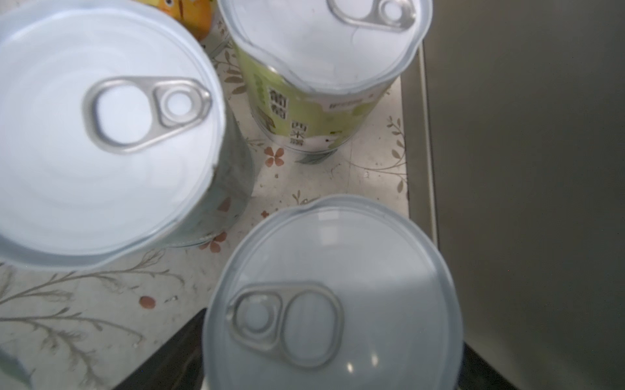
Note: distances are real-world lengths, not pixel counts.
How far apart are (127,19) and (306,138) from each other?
0.073m

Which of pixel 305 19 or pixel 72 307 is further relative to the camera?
pixel 72 307

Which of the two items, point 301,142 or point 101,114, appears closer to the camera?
point 101,114

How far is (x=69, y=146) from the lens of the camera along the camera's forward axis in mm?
61

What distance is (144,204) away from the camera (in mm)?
61

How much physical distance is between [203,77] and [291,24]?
33 mm

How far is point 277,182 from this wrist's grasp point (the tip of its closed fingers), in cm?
7.0

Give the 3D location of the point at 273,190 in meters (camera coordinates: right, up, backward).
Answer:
(-0.022, 0.002, -0.127)

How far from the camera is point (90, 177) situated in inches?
2.37

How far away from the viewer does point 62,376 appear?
0.104m

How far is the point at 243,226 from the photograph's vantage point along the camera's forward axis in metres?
0.122

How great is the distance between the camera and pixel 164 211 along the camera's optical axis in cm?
6.2

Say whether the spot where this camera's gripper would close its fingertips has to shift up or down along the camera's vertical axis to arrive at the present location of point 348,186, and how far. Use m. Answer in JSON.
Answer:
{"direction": "up", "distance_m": 0.056}

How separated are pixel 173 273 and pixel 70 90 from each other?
0.278 feet

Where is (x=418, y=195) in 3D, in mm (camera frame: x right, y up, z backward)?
(65, 0, -135)

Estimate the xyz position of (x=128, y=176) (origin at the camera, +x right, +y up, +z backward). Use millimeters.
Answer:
(-52, 5, -62)

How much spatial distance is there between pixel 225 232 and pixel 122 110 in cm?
7.1

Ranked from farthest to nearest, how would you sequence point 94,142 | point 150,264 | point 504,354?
point 150,264 > point 504,354 > point 94,142

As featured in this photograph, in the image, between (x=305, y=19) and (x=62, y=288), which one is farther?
(x=62, y=288)

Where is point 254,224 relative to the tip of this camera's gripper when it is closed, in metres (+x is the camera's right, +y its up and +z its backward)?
(-0.032, 0.035, -0.029)

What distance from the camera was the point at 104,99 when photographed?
2.49 inches

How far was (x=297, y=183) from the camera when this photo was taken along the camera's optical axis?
0.422 feet

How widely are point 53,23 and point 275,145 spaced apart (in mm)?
87

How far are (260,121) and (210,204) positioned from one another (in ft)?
0.208

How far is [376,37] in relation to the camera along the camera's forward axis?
7.7 cm

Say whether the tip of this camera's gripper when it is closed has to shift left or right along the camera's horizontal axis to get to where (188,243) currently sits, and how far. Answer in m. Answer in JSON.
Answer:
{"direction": "left", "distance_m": 0.064}

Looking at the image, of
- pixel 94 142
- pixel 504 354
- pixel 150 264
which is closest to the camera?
pixel 94 142
